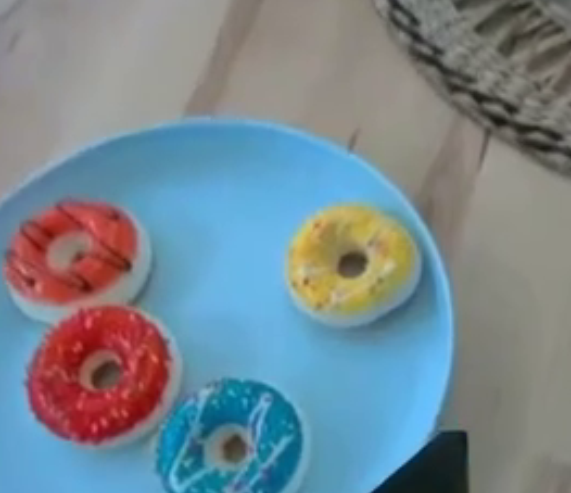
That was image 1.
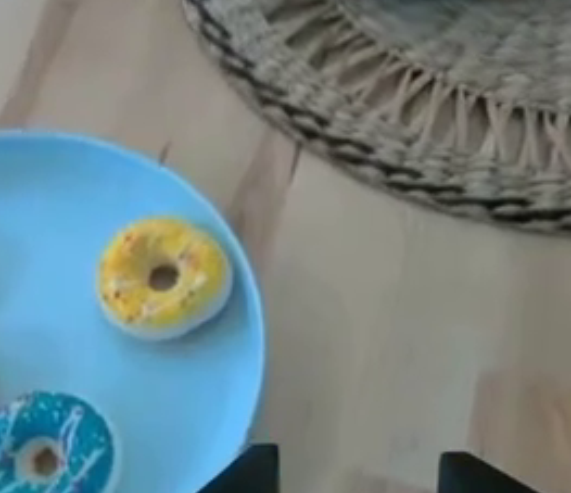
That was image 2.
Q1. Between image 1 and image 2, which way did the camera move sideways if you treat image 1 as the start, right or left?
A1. right

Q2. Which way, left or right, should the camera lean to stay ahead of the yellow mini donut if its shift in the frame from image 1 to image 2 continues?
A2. left

